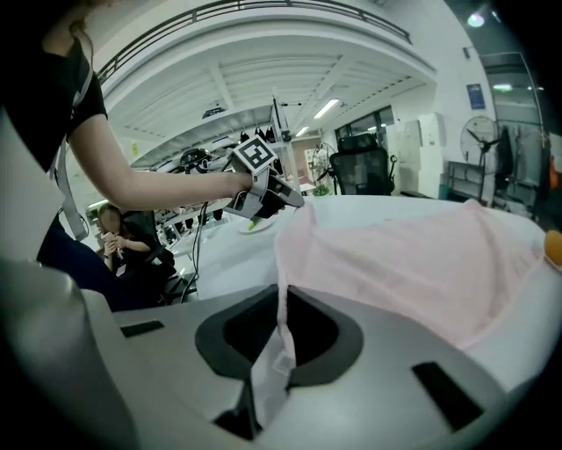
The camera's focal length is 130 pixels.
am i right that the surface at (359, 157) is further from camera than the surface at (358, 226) Yes
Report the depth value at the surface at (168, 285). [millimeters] 1047 mm
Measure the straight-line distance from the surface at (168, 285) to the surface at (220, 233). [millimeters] 1220 mm
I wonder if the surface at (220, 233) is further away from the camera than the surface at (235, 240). Yes
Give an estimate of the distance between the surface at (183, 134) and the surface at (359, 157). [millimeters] 1717 mm
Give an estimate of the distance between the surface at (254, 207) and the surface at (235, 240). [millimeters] 224 mm
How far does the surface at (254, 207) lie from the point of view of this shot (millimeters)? 267 mm
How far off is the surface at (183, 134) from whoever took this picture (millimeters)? 1022 mm
